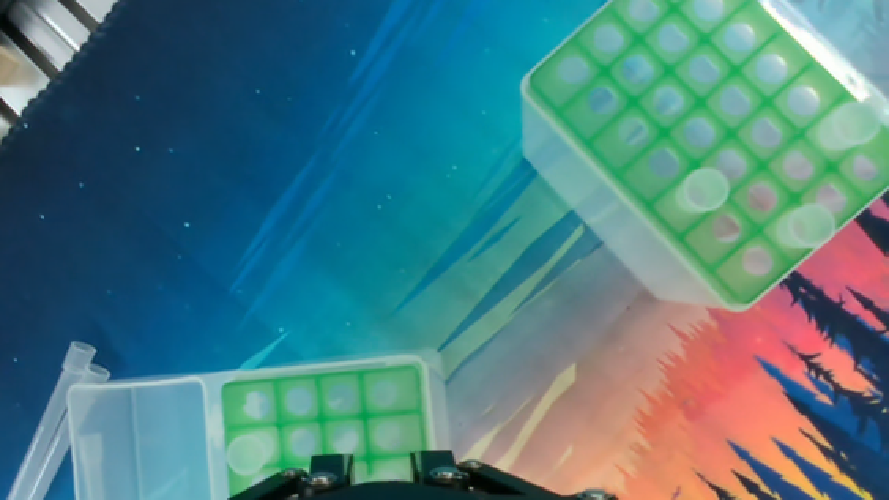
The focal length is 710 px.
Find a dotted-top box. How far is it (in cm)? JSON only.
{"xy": [680, 90], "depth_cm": 27.7}
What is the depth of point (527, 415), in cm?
41.0
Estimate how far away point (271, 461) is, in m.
0.29
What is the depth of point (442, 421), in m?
0.42
